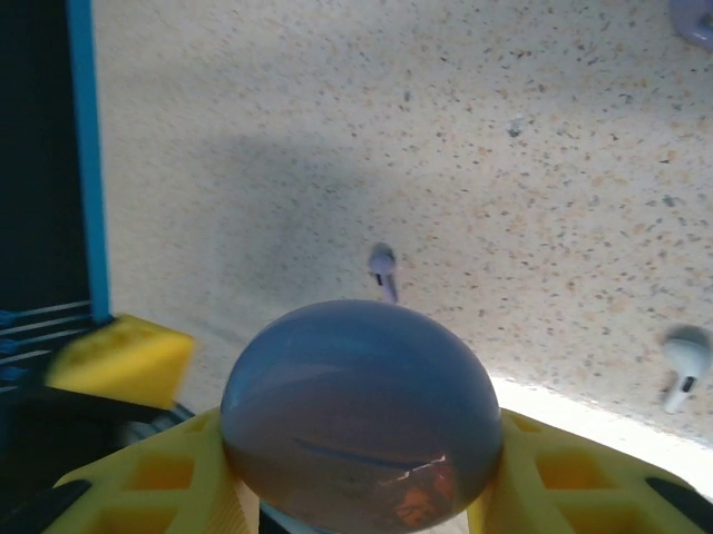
depth order the surface at <0, 224> vs the round purple case at <360, 389> - farther: surface at <0, 224>
depth gap the surface at <513, 193> vs the surface at <319, 431> (millimeters): 146
z offset the surface at <619, 408> from the surface at <553, 438> (millimeters): 123
the surface at <440, 258> distance to camera (millimeters): 242
measured depth of the surface at <80, 284> (millimeters): 572
